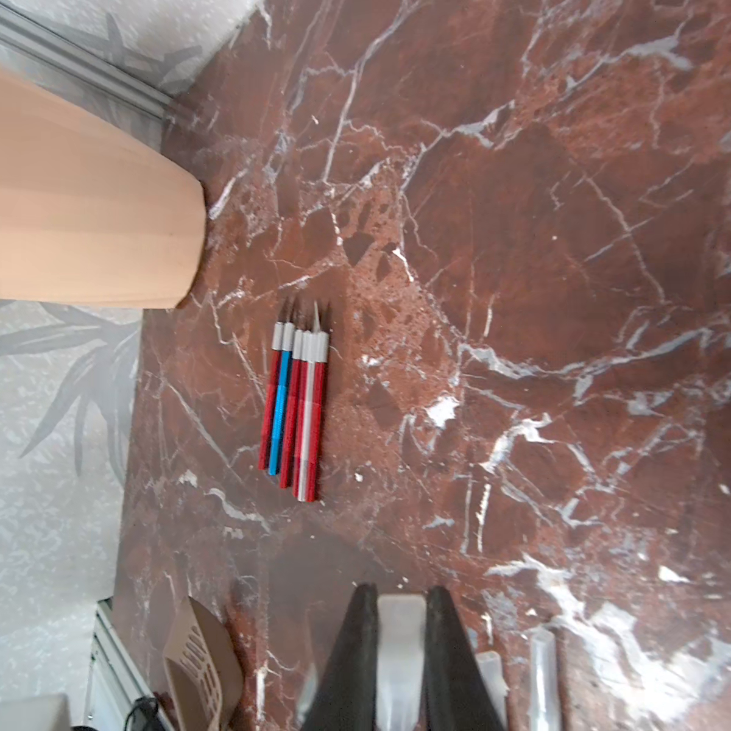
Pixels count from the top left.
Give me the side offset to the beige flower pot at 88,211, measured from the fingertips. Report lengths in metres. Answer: Left 0.282 metres.
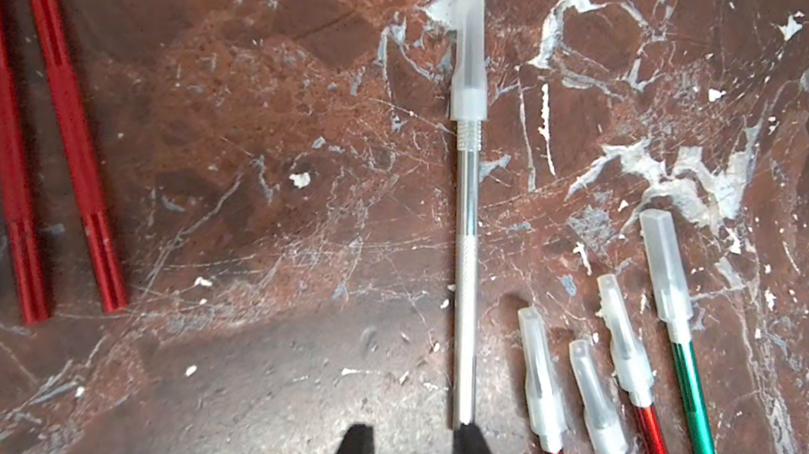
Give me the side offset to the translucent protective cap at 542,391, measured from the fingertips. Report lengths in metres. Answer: Right 0.046 metres.
